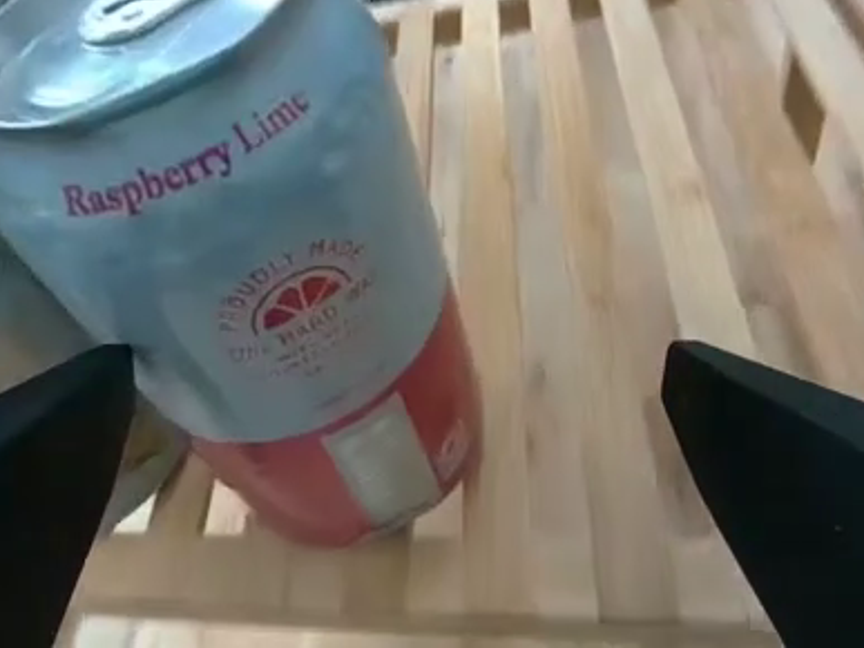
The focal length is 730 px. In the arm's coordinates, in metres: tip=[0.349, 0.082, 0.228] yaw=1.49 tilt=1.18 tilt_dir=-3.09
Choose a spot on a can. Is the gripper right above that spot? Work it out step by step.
Can: at (248, 224)
Going straight down, the gripper lands at: (487, 562)
Gap right in the picture ≈ -0.012 m
Gap up in the picture ≈ 0.004 m
Picture right, in the arm's axes = (cos(yaw), sin(yaw)) = (cos(1.49), sin(1.49)) = (0.081, 0.997)
Picture up, in the arm's axes = (-sin(yaw), cos(yaw)) = (-0.997, 0.081)
Move = gap right · picture right + gap up · picture up = -0.012 · (0.081, 0.997) + 0.004 · (-0.997, 0.081) = (-0.005, -0.012) m
New position = tip + move = (0.349, 0.082) + (-0.005, -0.012) = (0.344, 0.070) m
Length of the move = √((-0.005)² + (-0.012)²) = 0.013 m
Lined up (within 0.02 m)? 0.013 < 0.02, so yes
